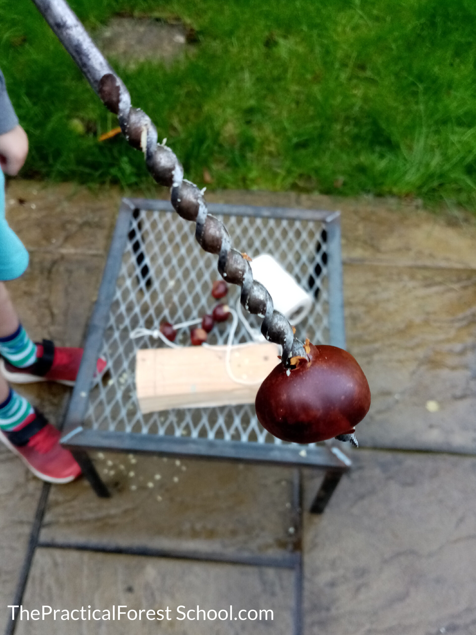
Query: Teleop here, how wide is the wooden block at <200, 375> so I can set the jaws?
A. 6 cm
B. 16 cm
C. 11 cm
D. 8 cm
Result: D
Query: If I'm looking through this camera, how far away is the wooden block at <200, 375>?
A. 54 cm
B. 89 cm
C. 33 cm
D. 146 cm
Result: B
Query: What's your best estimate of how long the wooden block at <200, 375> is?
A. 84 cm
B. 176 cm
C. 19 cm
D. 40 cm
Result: C
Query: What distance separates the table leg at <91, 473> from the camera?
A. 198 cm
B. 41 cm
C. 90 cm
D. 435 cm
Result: C
